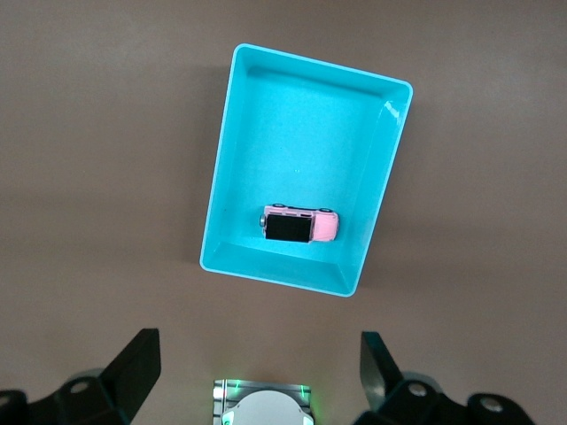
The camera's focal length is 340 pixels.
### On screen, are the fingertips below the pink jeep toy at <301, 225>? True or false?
True.

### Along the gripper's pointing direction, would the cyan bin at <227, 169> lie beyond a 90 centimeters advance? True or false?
False

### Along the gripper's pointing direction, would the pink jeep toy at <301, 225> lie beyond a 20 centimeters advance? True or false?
True

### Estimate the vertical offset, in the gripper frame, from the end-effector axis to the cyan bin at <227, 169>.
The gripper's vertical error to the cyan bin at <227, 169>, expressed in its own frame, is 85 millimeters up.

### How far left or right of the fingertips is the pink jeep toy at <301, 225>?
For the pink jeep toy at <301, 225>: 39 millimeters right.

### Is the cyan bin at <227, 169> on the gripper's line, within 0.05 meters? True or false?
False

